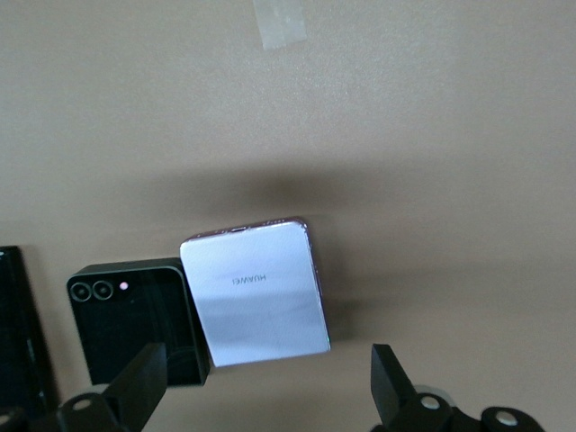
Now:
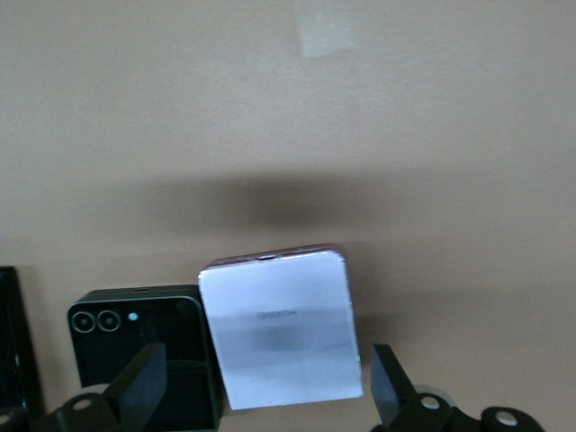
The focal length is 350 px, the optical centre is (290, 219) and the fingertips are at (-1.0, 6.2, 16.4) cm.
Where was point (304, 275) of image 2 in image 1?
[272, 244]
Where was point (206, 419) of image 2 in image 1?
[194, 375]
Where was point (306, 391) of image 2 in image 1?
[279, 347]
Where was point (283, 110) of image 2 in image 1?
[248, 97]
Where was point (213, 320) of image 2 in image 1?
[194, 286]
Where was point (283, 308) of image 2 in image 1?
[254, 274]
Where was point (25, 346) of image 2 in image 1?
[31, 314]
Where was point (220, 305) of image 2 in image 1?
[199, 273]
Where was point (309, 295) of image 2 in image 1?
[277, 261]
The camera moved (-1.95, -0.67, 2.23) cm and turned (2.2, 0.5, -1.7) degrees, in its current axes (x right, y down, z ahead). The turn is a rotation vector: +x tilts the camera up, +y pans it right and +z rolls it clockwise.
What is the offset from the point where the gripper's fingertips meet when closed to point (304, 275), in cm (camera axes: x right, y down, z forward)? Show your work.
Same point in image 1: (272, 244)
Lens distortion: small
Without the rotation = (272, 244) rotated by (-2.2, -0.5, 1.7) degrees = (268, 257)
Disparity in x = 268 − 304 = -36 px
Pixels from centre = 268 − 290 = -22 px
Depth = (focal length × move right − pixels from centre × move ahead) ÷ disparity = (350 × (-1.95) − (-22) × 2.23) ÷ (-36) = (-682.5 − (-49.06)) ÷ (-36) = -633.44 ÷ (-36) = 17.6 cm
Right of the camera = (x − centre x) × depth ÷ focal length = (304 − 290) × 17.6 ÷ 350 = 0.7 cm
Down from the camera = (y − centre y) × depth ÷ focal length = (275 − 219) × 17.6 ÷ 350 = 2.8 cm
Offset = (right, down, depth) − fingertips = (0.7, 2.8, 17.6) − (-1.0, 6.2, 16.4) = (1.7, -3.4, 1.2) cm
Between the fingers? no
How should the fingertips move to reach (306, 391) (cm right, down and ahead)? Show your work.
Same point in image 1: (279, 347)
Lens distortion: small
Without the rotation = (279, 347) rotated by (-2.2, -0.5, 1.7) degrees = (272, 362)
Disparity in x = 272 − 306 = -34 px
Pixels from centre = 272 − 290 = -18 px
Depth = (focal length × move right − pixels from centre × move ahead) ÷ disparity = (350 × (-1.95) − (-18) × 2.23) ÷ (-34) = (-682.5 − (-40.14)) ÷ (-34) = -642.36 ÷ (-34) = 18.9 cm
Right of the camera = (x − centre x) × depth ÷ focal length = (306 − 290) × 18.9 ÷ 350 = 0.9 cm
Down from the camera = (y − centre y) × depth ÷ focal length = (391 − 219) × 18.9 ÷ 350 = 9.3 cm
Offset = (right, down, depth) − fingertips = (0.9, 9.3, 18.9) − (-1.0, 6.2, 16.4) = (1.9, 3.1, 2.5) cm
Between the fingers? no
